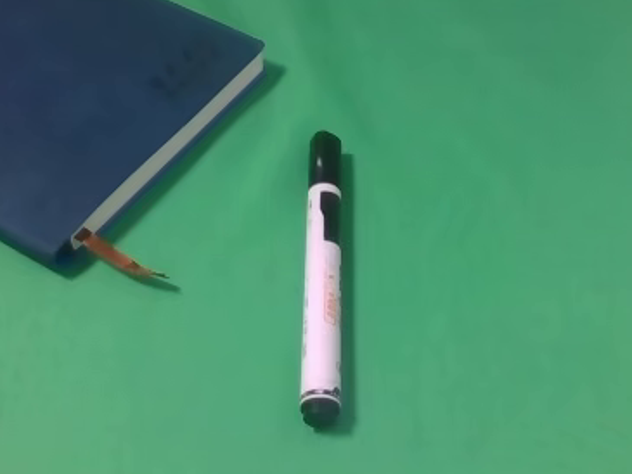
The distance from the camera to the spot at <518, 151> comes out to 49.5 centimetres.
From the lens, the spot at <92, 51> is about 52.2 centimetres away.
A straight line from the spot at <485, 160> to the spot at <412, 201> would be 4.4 centimetres long.
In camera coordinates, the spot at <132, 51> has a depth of 52.2 centimetres.
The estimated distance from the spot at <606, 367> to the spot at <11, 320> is 23.9 centimetres.
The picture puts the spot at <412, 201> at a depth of 47.5 centimetres.
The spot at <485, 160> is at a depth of 49.1 centimetres.
